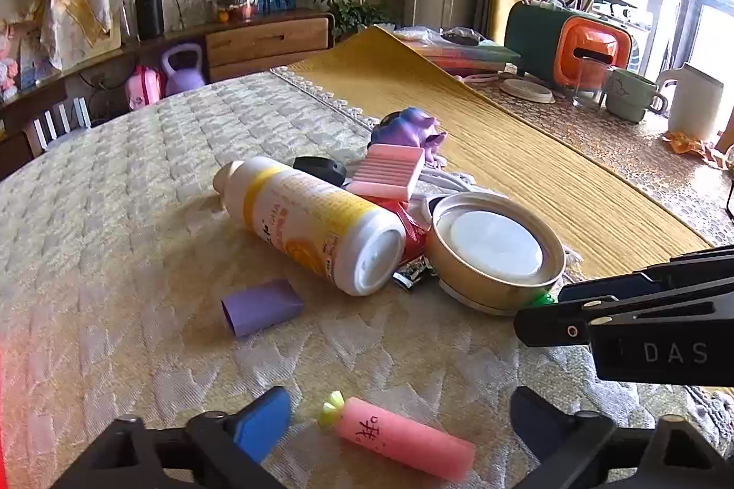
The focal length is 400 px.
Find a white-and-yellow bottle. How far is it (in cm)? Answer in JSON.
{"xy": [345, 237], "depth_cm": 17.4}
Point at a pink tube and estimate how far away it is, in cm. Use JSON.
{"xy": [426, 449], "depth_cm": 13.4}
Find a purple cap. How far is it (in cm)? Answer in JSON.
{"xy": [254, 309], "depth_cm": 17.6}
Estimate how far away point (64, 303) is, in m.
0.184
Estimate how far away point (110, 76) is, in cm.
122.1
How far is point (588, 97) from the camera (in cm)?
52.3
